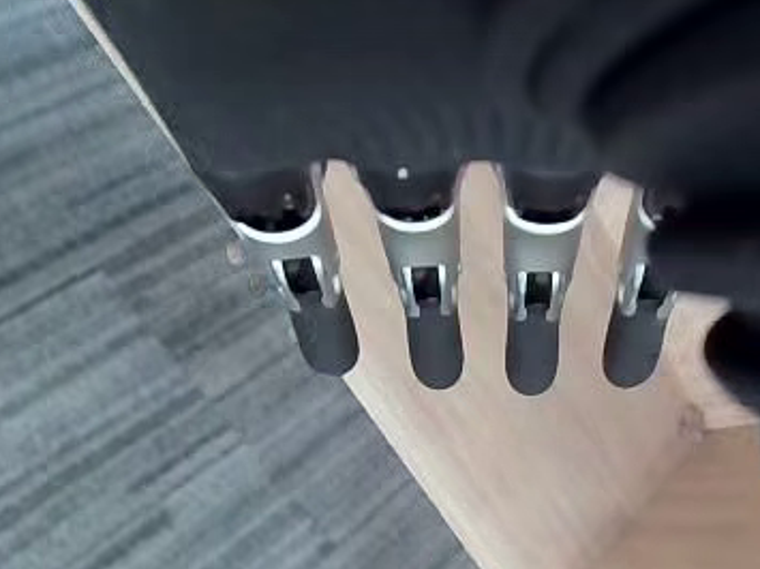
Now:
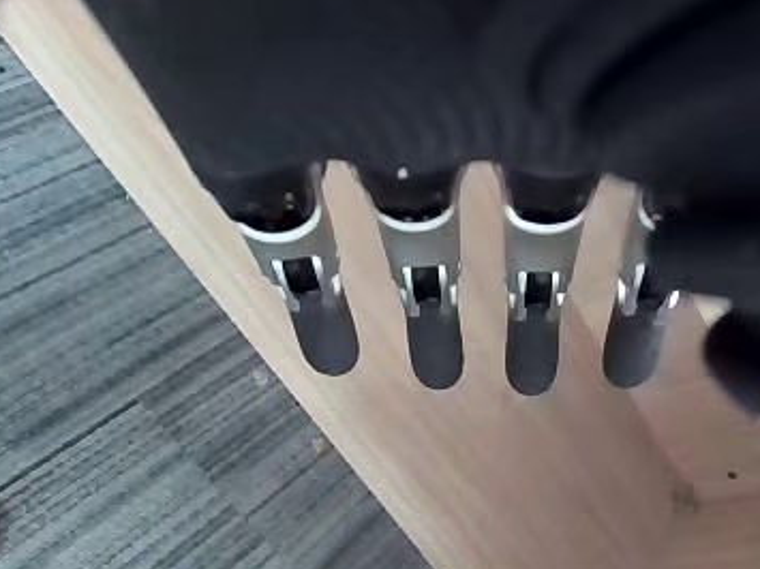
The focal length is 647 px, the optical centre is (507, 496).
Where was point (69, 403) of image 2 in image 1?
[26, 263]
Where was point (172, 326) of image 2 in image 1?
[140, 191]
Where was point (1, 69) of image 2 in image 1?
out of view
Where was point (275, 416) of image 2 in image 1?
[248, 297]
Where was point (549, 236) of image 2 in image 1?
on the gripper
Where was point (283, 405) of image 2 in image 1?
[257, 288]
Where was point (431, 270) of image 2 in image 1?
on the gripper
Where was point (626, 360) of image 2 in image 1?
on the gripper
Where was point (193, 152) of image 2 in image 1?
on the gripper
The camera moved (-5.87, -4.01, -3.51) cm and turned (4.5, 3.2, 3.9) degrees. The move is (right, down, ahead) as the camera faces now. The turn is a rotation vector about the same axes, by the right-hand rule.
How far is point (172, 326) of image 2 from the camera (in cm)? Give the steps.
Same point in image 1: (140, 191)
Lens distortion: small
Without the rotation = (140, 191) rotated by (-4.5, -3.2, -3.9) degrees = (85, 268)
Shift in x = 85 - 172 = -87 px
Pixels from centre = 85 - 507 = -422 px
Depth = (focal length × move right - pixels from centre × move ahead) / shift = (647 × (-5.87) - (-422) × (-3.51)) / (-87) = (-3797.89 - 1481.22) / (-87) = -5279.11 / (-87) = 60.7 cm
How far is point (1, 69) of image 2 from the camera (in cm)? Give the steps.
Same point in image 1: out of view, so can't triangulate
Depth ≈ 53.8 cm
